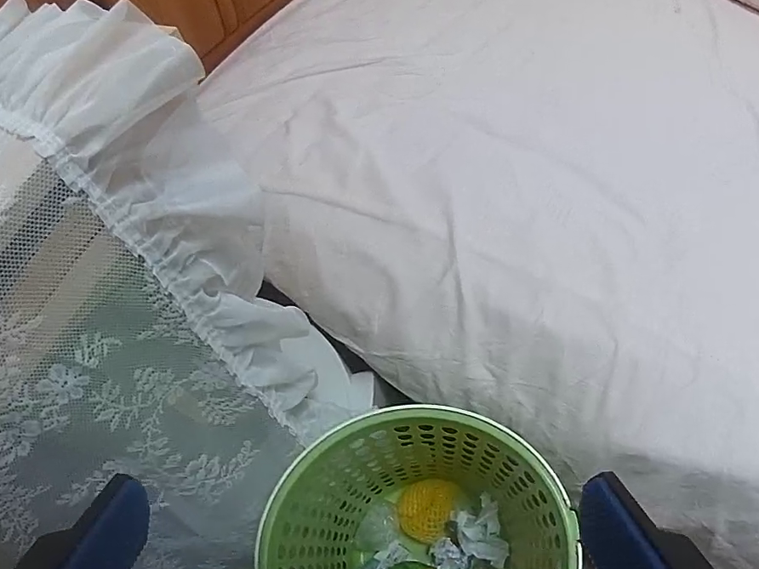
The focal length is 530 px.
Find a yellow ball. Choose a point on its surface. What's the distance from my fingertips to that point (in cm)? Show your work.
Where the fingertips would meet: at (365, 476), depth ≈ 12.9 cm
Yellow ball: at (428, 509), depth ≈ 61.4 cm
Ahead = object depth − fingertip depth = 61.4 − 12.9 = 48.5 cm
Right of the fingertips ≈ 8.1 cm
Down from the fingertips ≈ 18.0 cm
Distance = √(ahead² + right² + down²) = √(48.5² + 8.1² + 18.0²) = 52.4 cm
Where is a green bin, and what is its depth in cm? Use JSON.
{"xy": [419, 564], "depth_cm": 59.2}
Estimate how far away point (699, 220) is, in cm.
48.3
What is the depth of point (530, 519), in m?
0.480
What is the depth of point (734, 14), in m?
0.626
